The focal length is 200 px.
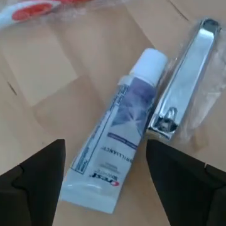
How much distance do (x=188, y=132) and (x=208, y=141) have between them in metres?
0.012

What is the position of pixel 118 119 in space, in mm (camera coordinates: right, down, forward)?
(3, 4, 113)

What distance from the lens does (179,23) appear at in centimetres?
13.6

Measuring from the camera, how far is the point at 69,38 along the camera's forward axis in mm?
140

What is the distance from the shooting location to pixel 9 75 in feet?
0.460

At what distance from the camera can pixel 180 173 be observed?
77mm

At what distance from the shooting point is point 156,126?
11.9 cm

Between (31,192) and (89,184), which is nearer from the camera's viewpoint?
(31,192)

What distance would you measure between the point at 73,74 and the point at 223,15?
0.102 m

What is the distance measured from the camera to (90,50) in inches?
5.45

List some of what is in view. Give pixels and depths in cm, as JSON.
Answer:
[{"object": "small toothpaste tube", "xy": [113, 149], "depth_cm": 11.5}]

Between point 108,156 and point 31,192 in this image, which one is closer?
point 31,192

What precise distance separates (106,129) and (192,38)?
0.253ft

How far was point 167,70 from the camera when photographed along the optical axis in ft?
0.435

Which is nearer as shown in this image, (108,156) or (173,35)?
(108,156)

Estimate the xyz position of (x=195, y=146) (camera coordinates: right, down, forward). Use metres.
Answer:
(0.049, 0.020, 0.128)

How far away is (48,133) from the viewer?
0.439ft

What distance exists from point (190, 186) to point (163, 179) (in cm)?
2.0
